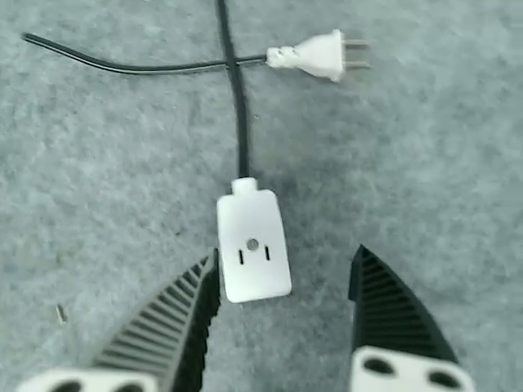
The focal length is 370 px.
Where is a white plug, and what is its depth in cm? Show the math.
Pixel: (251, 236)
Edge pixels: (242, 178), (260, 299)
Apparent size = sqrt((260 - 242)**2 + (299 - 178)**2) = 122 px
Real size ~ 5.7 cm
Depth = focal length * real size / apparent size = 370 * 5.7 / 122 = 17.3 cm
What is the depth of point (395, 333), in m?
0.09
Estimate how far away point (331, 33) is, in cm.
20.6
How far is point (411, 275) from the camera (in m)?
0.19
